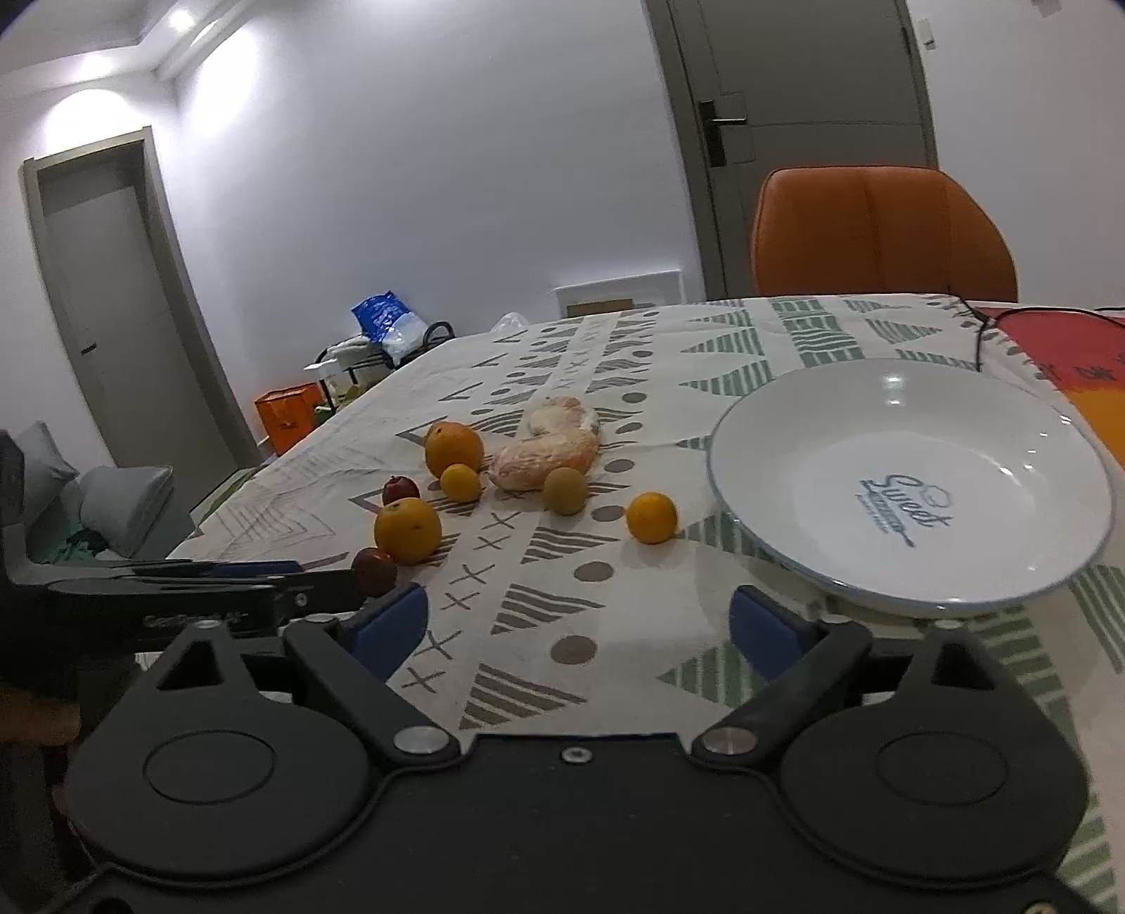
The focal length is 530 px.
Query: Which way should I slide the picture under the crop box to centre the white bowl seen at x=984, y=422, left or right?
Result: left
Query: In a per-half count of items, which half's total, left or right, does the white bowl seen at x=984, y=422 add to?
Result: right
